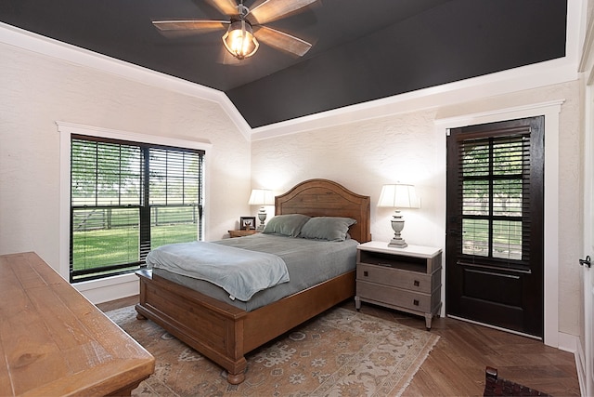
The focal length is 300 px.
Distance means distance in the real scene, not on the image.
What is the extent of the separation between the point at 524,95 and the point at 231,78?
346cm

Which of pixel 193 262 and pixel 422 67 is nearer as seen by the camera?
pixel 193 262

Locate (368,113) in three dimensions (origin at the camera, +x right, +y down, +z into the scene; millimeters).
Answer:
(942, -1106, 3883)

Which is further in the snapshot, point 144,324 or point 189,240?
point 189,240

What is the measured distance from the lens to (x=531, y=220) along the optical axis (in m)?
2.71

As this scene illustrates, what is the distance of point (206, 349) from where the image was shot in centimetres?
227

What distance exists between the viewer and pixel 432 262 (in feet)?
9.59

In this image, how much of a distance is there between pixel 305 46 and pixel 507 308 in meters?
3.02

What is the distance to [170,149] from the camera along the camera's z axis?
13.8 feet

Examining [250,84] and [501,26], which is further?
[250,84]

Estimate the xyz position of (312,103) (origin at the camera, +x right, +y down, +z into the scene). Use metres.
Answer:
(0.22, -1.36, 4.26)

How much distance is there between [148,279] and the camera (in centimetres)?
292

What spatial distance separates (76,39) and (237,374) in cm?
365

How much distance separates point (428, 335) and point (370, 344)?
2.02 feet

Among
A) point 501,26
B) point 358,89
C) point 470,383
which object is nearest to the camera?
point 470,383

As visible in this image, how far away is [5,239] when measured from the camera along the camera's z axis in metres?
2.95

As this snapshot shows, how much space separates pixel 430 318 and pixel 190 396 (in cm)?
219

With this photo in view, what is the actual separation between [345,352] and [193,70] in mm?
3750

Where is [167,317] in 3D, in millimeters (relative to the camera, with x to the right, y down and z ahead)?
(-1172, 1076, 2686)

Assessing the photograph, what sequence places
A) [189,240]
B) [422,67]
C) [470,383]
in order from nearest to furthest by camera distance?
[470,383] < [422,67] < [189,240]

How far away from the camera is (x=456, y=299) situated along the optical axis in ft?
10.2

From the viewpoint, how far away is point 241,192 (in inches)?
204

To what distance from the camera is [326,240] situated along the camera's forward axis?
144 inches
